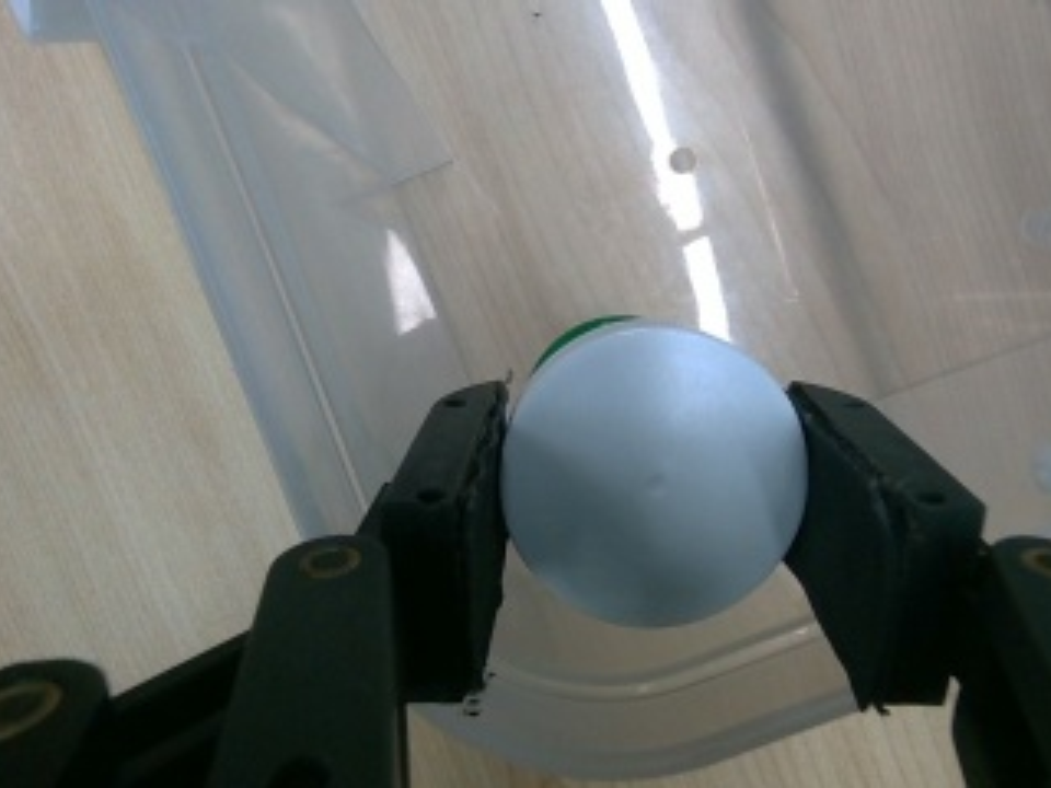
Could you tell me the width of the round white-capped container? Around 3.7 centimetres, I'd say.
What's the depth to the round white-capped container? Close to 8.3 centimetres.
